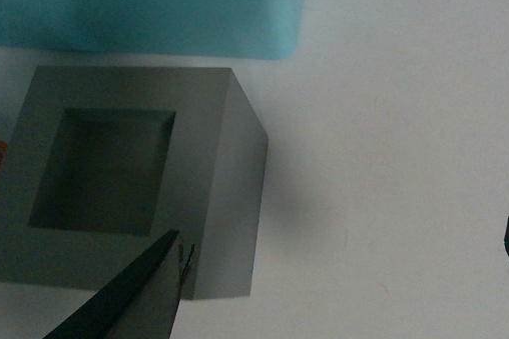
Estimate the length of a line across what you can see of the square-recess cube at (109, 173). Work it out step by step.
Physical span ≈ 11.7 cm
Edge pixels: (2, 164), (261, 188)
Apparent span = √((261 − 2)² + (188 − 164)²) = 260 px
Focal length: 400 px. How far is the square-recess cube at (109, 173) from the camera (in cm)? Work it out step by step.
Distance = focal length × physical span ÷ apparent span = 400 × 11.7 ÷ 260 = 18.0 cm
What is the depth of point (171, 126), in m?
0.17
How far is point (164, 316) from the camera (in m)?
0.09
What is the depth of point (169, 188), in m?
0.15
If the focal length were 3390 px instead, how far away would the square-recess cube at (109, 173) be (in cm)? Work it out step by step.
Distance = focal length × physical span ÷ apparent span = 3390 × 11.7 ÷ 260 = 152.6 cm
